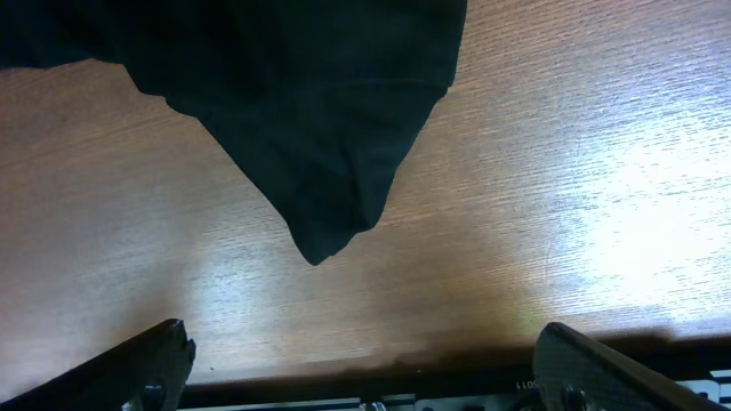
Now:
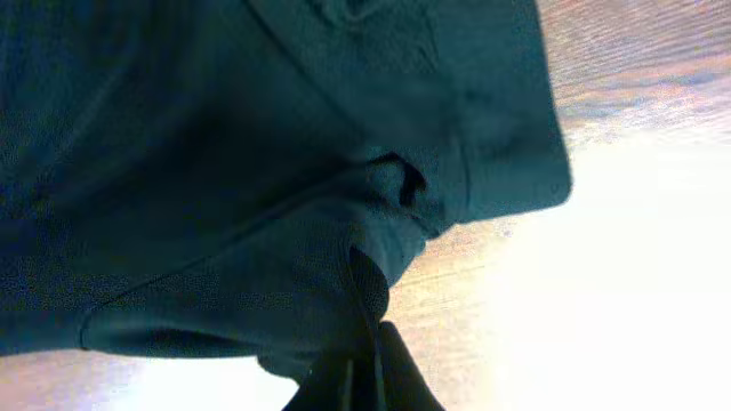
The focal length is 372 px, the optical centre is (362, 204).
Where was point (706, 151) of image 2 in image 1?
out of view
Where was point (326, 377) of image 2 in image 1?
on the gripper
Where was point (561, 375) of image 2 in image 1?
[614, 149]
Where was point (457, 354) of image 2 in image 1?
[490, 128]
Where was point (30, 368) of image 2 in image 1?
out of view
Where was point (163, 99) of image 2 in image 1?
out of view
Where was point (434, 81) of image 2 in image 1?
out of view
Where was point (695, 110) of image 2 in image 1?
out of view
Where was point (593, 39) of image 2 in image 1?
out of view
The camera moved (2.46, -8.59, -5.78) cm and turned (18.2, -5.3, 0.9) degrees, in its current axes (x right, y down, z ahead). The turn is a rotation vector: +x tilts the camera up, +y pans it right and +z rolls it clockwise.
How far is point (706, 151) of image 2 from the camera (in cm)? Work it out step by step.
Match in image 1: out of view, so can't triangulate
Estimated depth ≈ 21.2 cm
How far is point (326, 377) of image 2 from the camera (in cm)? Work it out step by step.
Match in image 1: it moves with the camera, so can't triangulate
Estimated depth ≈ 6.5 cm
